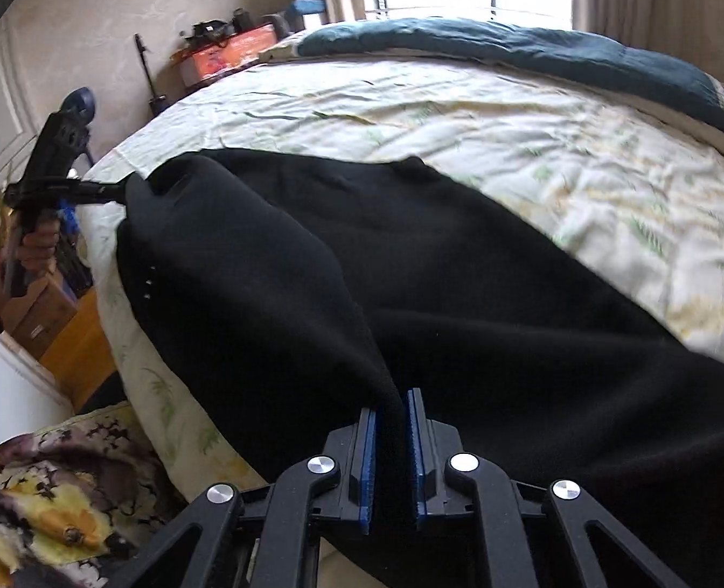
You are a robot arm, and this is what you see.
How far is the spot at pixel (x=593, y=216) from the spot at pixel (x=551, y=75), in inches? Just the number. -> 20.9
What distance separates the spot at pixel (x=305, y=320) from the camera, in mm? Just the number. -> 126
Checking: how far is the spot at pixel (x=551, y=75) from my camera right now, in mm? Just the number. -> 495
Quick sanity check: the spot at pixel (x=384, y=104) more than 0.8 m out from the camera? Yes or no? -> no
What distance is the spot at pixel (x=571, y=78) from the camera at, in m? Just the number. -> 0.471
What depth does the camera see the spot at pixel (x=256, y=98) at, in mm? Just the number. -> 631
